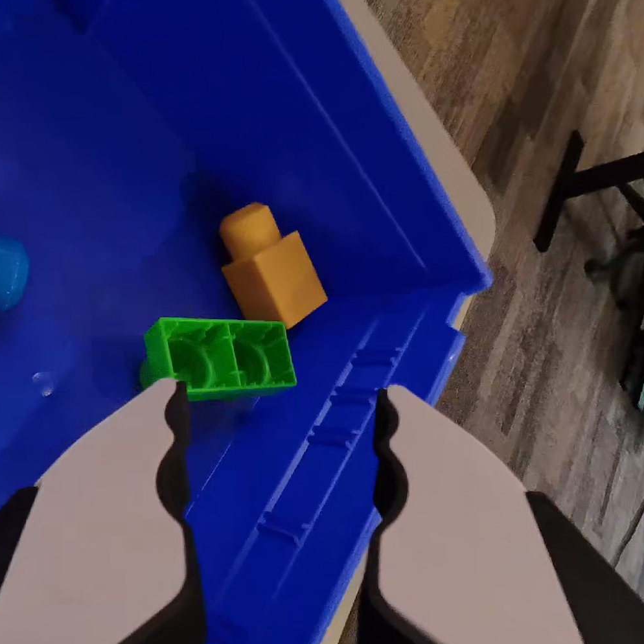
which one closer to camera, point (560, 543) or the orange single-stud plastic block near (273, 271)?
Point (560, 543)
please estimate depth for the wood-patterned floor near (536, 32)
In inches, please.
86.9 in
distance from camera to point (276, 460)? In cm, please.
23.5 cm
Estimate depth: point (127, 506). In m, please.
0.081 m
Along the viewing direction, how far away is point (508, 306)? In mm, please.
1976 mm
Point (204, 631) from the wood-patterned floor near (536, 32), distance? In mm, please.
2508 mm
